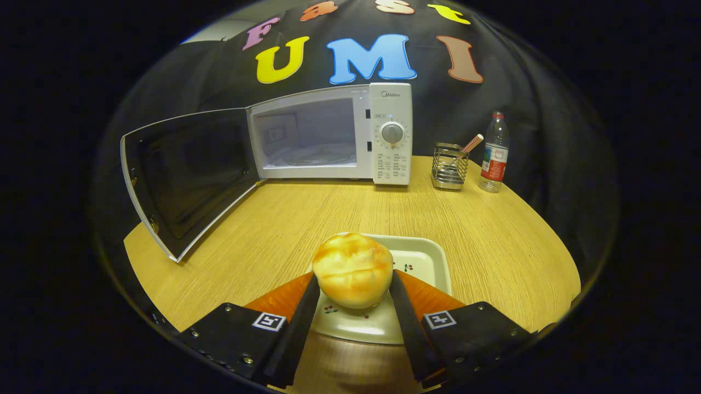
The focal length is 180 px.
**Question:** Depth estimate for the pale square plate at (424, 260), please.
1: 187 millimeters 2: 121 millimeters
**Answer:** 1

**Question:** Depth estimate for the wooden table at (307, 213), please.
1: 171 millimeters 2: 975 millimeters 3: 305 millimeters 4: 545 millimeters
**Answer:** 3

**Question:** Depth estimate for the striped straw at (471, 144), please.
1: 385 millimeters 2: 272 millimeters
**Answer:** 2

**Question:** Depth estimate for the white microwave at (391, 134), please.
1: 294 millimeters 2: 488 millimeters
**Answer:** 1

